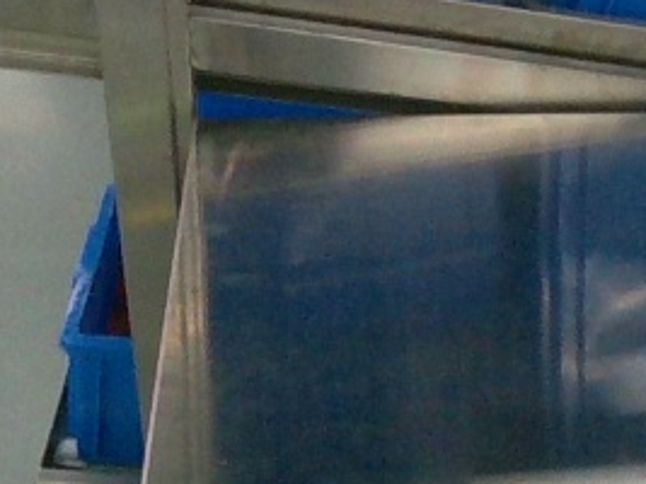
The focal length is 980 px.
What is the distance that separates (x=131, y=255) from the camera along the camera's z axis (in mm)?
779

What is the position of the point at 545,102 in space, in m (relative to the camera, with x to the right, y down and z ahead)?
(0.174, -0.110, 0.764)

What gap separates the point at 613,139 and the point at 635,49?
0.378ft

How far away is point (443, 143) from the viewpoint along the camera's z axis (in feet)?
2.300

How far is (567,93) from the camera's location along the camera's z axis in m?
0.760

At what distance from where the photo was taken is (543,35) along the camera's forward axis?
77.3cm

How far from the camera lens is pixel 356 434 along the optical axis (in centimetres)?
42.5

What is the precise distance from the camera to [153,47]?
0.695 metres

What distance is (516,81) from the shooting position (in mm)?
752

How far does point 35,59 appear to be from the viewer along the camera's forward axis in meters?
0.756

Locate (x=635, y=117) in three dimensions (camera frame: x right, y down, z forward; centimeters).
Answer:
(24.0, -9.6, 74.7)

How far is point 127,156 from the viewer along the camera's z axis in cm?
73.3

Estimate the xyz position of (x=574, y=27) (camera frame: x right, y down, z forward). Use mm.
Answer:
(199, -170, 772)
